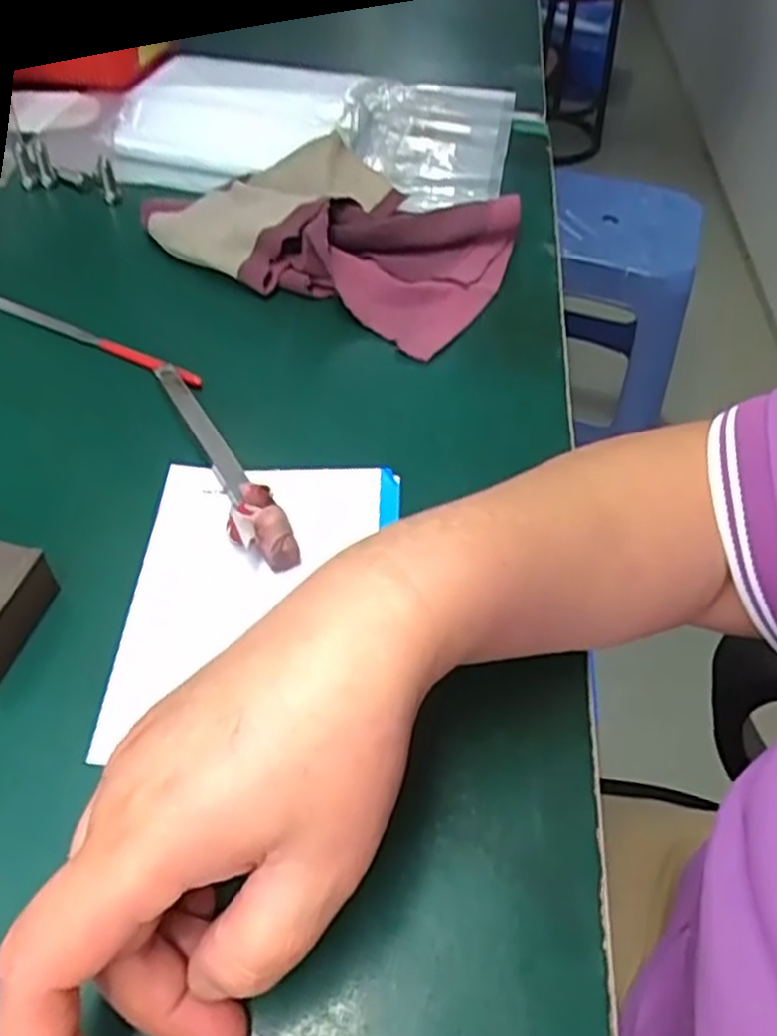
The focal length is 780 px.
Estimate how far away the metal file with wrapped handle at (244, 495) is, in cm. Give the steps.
Opposite edges: (171, 365), (275, 571)
Real size ≈ 10.5 cm
Size in the image = √((275 - 171)² + (571 - 365)²) = 231 px
Distance from the camera = focal length × real size / size in the image = 780 × 10.5 / 231 = 35.5 cm
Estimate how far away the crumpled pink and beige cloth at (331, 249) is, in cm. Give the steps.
Opposite edges: (145, 204), (478, 315)
Real size ≈ 21.5 cm
Size in the image = √((478 - 145)² + (315 - 204)²) = 351 px
Distance from the camera = focal length × real size / size in the image = 780 × 21.5 / 351 = 47.8 cm
